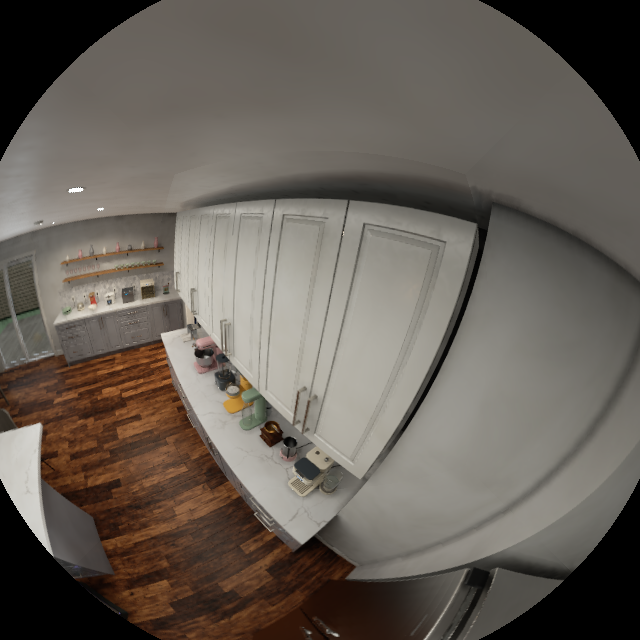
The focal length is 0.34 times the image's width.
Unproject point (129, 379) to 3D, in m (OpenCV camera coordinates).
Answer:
(-3.051, 0.953, 2.400)

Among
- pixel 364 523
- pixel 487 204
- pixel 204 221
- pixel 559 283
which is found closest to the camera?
pixel 559 283

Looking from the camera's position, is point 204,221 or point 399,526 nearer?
point 399,526

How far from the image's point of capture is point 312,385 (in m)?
0.766

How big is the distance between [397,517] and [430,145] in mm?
1245

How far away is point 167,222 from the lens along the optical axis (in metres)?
3.168

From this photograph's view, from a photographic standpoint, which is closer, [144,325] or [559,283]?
[559,283]

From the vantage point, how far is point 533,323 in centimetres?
30.6

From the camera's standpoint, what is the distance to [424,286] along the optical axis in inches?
17.36

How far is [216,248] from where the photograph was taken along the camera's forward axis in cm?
113.1

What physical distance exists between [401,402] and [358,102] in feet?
2.070

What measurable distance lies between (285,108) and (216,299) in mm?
1215

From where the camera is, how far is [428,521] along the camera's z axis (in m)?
0.531

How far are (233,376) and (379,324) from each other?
164.6 cm

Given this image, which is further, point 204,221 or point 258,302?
point 204,221

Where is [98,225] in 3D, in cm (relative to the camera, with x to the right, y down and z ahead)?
(-394.8, -168.4, 208.7)

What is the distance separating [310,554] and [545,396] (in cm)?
215.2

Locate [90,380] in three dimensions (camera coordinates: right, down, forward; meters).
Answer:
(-3.778, 0.996, 1.978)

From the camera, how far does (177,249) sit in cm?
191.1

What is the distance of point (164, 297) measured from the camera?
130.61 inches

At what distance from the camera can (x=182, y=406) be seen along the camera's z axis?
7.779ft

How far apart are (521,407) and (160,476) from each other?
281.1 cm

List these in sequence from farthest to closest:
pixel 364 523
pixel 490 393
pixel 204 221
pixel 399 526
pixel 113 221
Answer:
pixel 113 221 → pixel 204 221 → pixel 364 523 → pixel 399 526 → pixel 490 393
